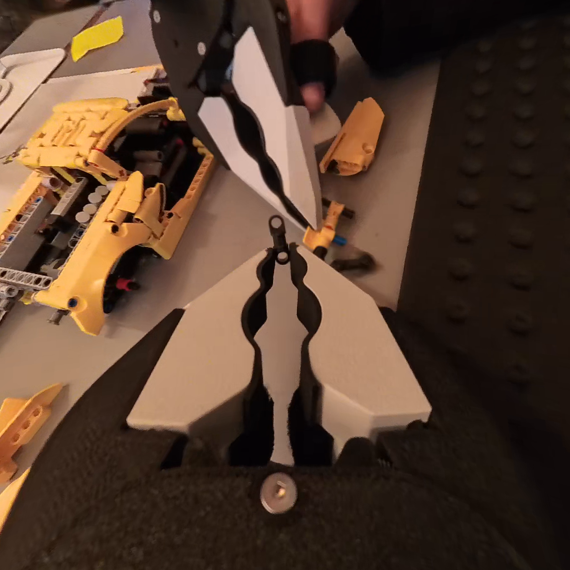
How much distance separates the camera from the yellow body panel at [352, 137]? Use cm. Format: JSON
Answer:
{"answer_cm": 21.1}
Measure how far the small black connector at [276, 231] and the half-built yellow car at [90, 197] are from each other. Use cm. Format: JSON
Answer:
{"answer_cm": 14.7}
which is nearer, the dark studded mat at [516, 189] or the half-built yellow car at [90, 197]
Format: JSON
Answer:
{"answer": "dark studded mat"}
What's the distance to the small black connector at [276, 231] from the camera position? Use cm. Format: JSON
Answer:
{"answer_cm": 14.3}
Would you say the surface at [186, 73] sits under 30 cm away from the camera? Format: JSON
Answer:
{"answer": true}
In this picture, how far from the camera is the surface at [313, 292]? Use cm. Format: JSON
Answer:
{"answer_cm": 10.2}
What's the depth to the loose black pin at [352, 263]? Use cm. Format: JSON
Answer:
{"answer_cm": 18.2}
Depth estimate for the surface at [52, 100], please. Use cm. Format: JSON
Answer:
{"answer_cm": 38.0}
